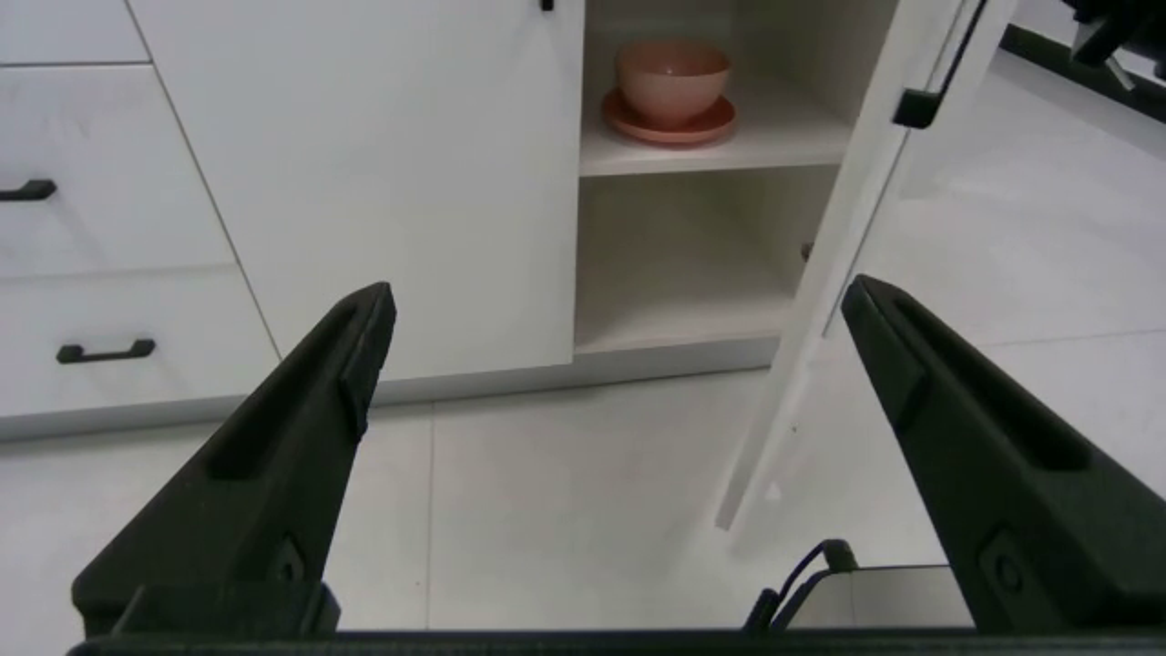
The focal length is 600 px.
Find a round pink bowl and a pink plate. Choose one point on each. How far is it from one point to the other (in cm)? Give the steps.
Round pink bowl: at (658, 90), depth ≈ 70.4 cm
Pink plate: at (711, 126), depth ≈ 73.0 cm
Offset across the image ≈ 7.6 cm
Depth offset = 73.0 - 70.4 = 2.6 cm
Total distance = sqrt(offset across the image^2 + depth offset^2) = sqrt(7.6^2 + 2.6^2) = 8.0 cm
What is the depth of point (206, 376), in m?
0.778
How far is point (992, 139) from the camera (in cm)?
169.0
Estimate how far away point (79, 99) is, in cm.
54.7
